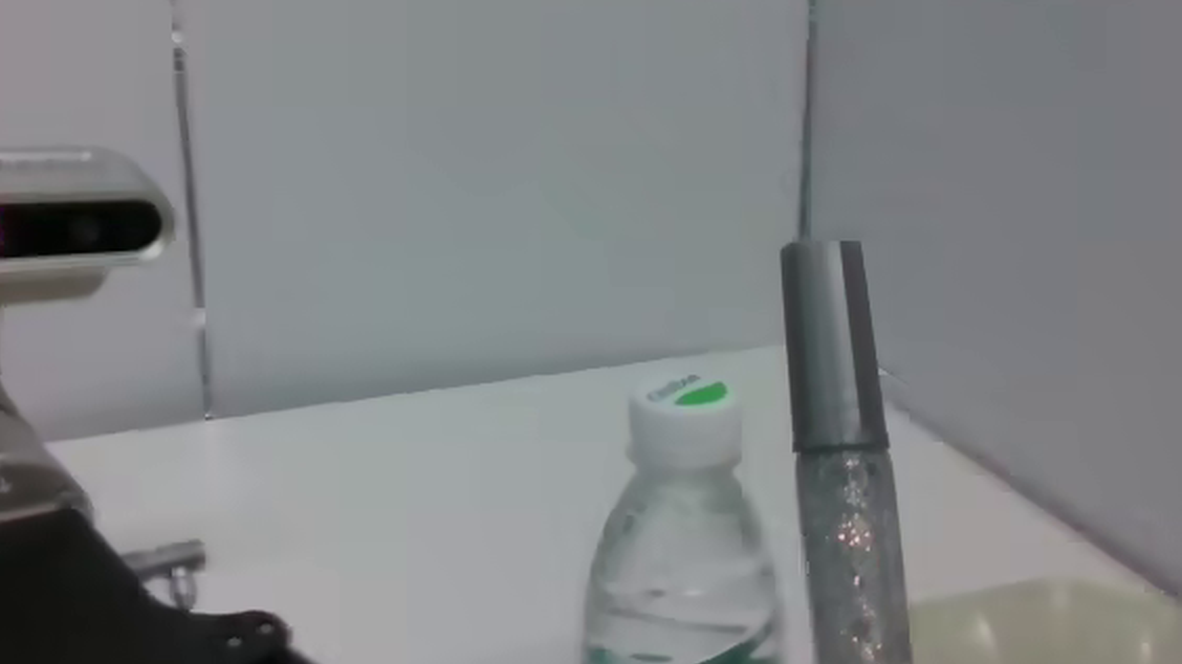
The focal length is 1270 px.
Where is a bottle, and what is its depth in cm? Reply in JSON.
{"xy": [682, 635], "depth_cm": 35.1}
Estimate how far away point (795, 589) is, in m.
0.586
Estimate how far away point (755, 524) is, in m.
0.363
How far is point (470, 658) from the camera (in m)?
0.539
